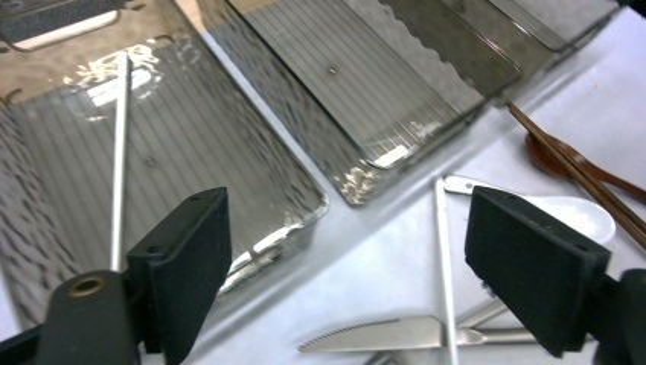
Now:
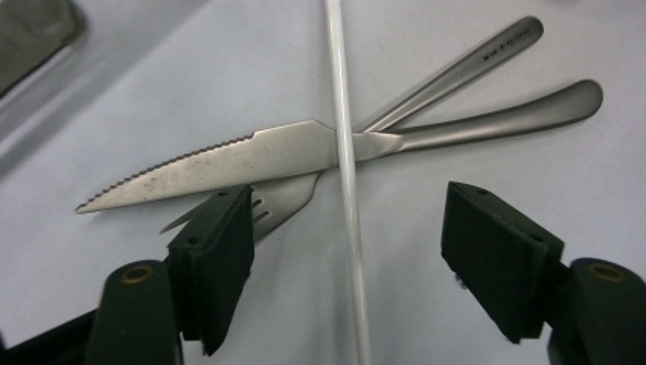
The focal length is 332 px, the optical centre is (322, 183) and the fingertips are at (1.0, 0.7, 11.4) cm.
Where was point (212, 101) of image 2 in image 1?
[372, 291]
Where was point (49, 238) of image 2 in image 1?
[273, 361]
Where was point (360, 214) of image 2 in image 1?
out of view
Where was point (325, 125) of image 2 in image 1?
[437, 319]
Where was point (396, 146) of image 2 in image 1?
[479, 339]
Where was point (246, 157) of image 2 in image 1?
[393, 333]
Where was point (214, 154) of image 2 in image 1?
[377, 328]
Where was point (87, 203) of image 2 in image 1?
[305, 345]
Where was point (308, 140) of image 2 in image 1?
[428, 327]
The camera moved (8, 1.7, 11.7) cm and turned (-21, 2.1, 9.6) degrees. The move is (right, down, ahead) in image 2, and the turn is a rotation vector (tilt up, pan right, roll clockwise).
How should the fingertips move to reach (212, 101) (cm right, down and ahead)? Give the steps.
Match in image 1: (372, 291)
Lens distortion: small
With the camera's turn undone = (372, 291) rotated by (21, -2.1, -9.6) degrees = (364, 158)
Shift in x = 364 - 212 = 152 px
Pixels from centre = 364 - 322 = 42 px
Depth = (focal length * move right - pixels from centre * move ahead) / shift = (332 * 8 - 42 * 11.7) / 152 = (2656 - 491.4) / 152 = 2164.6 / 152 = 14.2 cm
Right of the camera = (x - centre x) * depth / focal length = (212 - 322) * 14.2 / 332 = -4.7 cm
Down from the camera = (y - centre y) * depth / focal length = (101 - 183) * 14.2 / 332 = -3.5 cm
From the fingertips = (right, down, depth) - fingertips = (-4.7, -3.5, 14.2) - (1.0, 0.7, 11.4) = (-5.7, -4.2, 2.8) cm
Would closing now pinch that exact spot? no
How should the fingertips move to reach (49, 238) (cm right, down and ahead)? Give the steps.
Match in image 1: (273, 361)
Lens distortion: small
With the camera's turn undone = (273, 361) rotated by (21, -2.1, -9.6) degrees = (284, 232)
Shift in x = 284 - 49 = 235 px
Pixels from centre = 284 - 322 = -38 px
Depth = (focal length * move right - pixels from centre * move ahead) / shift = (332 * 8 - (-38) * 11.7) / 235 = (2656 - (-444.6)) / 235 = 3100.6 / 235 = 13.2 cm
Right of the camera = (x - centre x) * depth / focal length = (49 - 322) * 13.2 / 332 = -10.9 cm
Down from the camera = (y - centre y) * depth / focal length = (238 - 183) * 13.2 / 332 = 2.2 cm
From the fingertips = (right, down, depth) - fingertips = (-10.9, 2.2, 13.2) - (1.0, 0.7, 11.4) = (-11.9, 1.5, 1.8) cm
Would closing now pinch that exact spot? no
